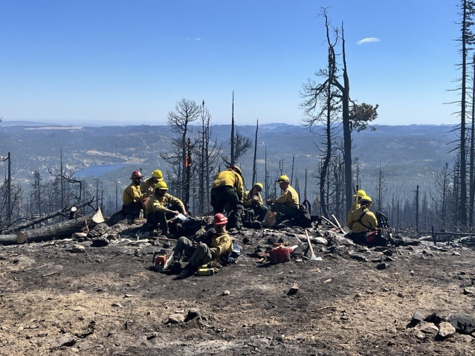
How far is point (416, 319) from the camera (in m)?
5.75
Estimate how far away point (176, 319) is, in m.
6.16
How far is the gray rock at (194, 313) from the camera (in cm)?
623.8
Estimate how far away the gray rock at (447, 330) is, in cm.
534.8
